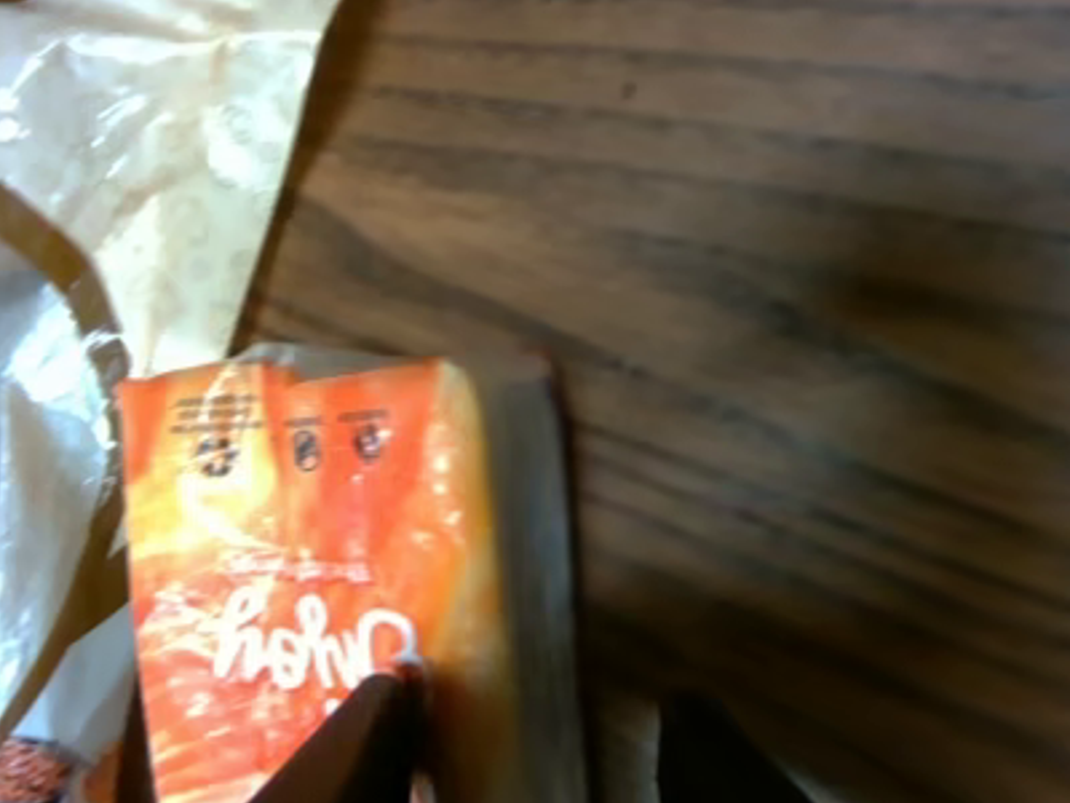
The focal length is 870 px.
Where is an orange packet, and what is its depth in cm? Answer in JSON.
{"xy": [351, 542], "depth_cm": 9.5}
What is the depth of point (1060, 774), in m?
0.089
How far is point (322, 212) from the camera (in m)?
0.121
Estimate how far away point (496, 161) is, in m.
0.110
